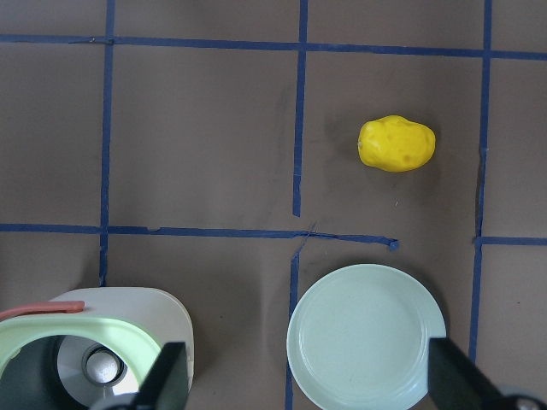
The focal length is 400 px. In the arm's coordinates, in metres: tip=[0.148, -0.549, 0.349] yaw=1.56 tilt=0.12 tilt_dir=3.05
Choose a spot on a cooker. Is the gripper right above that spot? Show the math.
Cooker: pixel (162, 313)
Going straight down, the gripper lands at: (283, 255)
Error right in the image ≈ -0.132 m
Error up in the image ≈ -0.049 m
Image right, in the arm's axes = (cos(yaw), sin(yaw)) = (cos(1.56), sin(1.56)) = (0.011, 1.000)
Image up, in the arm's axes = (-sin(yaw), cos(yaw)) = (-1.000, 0.011)
Move = error right × image right + error up × image up = -0.132 × (0.011, 1.000) + (-0.049) × (-1.000, 0.011) = (0.048, -0.133) m
Goal = tip + move = (0.148, -0.549) + (0.048, -0.133) = (0.196, -0.682) m
Distance to move = √(0.048² + (-0.133)²) = 0.141 m
Lined up (within 0.02 m)? 0.141 ≥ 0.02, so no
